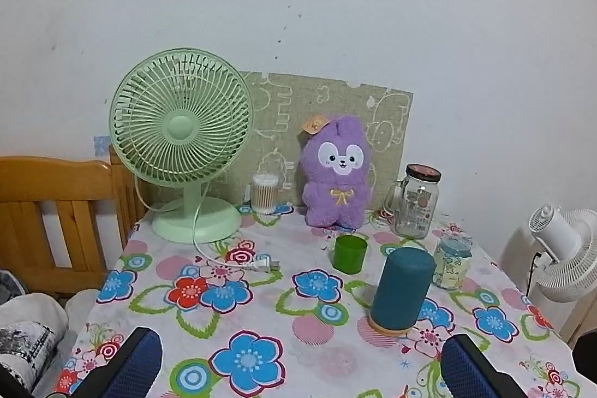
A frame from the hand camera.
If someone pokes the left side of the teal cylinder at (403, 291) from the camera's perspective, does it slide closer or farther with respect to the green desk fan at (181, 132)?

farther

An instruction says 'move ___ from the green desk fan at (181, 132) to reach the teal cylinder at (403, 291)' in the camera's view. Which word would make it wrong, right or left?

left

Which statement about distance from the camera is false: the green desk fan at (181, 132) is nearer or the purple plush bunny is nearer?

the purple plush bunny is nearer

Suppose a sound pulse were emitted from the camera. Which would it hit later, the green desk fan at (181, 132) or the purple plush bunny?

the purple plush bunny

